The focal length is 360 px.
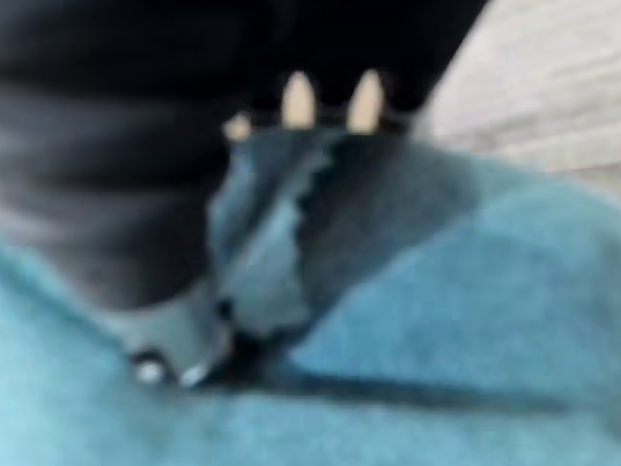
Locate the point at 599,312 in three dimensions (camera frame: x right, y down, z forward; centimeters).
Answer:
(8.4, 2.3, 10.7)

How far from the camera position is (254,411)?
0.10 metres

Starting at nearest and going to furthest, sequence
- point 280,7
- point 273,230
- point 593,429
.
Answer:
point 280,7, point 593,429, point 273,230

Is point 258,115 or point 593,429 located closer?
point 593,429

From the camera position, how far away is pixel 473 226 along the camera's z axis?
120mm

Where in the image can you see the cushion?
(278,251)

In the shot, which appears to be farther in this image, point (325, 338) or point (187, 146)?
point (325, 338)

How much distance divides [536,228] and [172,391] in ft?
0.41

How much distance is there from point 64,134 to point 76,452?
0.250 feet

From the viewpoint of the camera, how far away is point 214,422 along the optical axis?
0.324 feet

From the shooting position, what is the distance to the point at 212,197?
96 millimetres

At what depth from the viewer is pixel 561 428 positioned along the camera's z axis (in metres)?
0.09

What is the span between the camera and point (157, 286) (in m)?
0.09

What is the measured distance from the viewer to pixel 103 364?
0.359 feet

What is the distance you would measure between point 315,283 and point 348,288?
1.1 cm

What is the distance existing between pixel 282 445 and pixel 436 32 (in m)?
0.15

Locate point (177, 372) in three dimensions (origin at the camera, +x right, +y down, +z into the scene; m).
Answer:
(-0.043, 0.045, 0.115)

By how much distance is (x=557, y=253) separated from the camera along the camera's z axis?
0.12 meters
